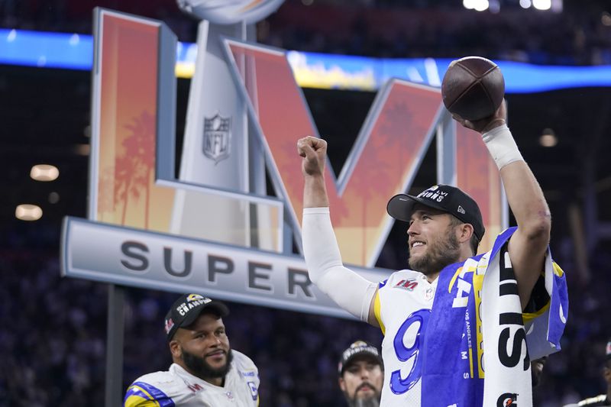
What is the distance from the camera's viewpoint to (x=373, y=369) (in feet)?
17.6

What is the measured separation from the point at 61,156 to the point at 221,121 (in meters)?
14.7

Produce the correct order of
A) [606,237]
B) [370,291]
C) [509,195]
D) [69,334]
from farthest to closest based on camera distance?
[606,237], [69,334], [370,291], [509,195]

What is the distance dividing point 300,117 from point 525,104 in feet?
34.1

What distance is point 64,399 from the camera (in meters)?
14.1

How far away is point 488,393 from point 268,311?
16.2m

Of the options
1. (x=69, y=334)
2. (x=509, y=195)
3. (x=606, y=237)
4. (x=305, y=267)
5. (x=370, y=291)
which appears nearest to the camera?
(x=509, y=195)

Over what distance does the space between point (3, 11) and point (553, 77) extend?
31.4ft

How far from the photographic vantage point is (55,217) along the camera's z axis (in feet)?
84.2

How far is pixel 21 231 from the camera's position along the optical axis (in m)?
21.6

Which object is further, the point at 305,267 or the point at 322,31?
the point at 322,31

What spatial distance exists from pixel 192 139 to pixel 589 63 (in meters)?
11.0

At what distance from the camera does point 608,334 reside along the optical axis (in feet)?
60.6

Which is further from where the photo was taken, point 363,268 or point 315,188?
point 363,268

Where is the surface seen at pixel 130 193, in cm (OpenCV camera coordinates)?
(-136, -8, 718)

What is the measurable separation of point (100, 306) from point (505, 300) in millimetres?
15916

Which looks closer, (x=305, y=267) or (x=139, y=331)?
(x=305, y=267)

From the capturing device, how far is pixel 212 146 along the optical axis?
26.1 feet

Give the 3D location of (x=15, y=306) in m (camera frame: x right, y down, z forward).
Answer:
(-5.49, 1.95, 17.47)

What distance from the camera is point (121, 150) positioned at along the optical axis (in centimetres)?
723

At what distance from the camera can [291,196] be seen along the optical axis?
829 centimetres

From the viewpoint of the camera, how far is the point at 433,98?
9.33 metres

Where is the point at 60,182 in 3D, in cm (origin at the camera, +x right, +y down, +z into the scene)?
(-631, -55, 2375)
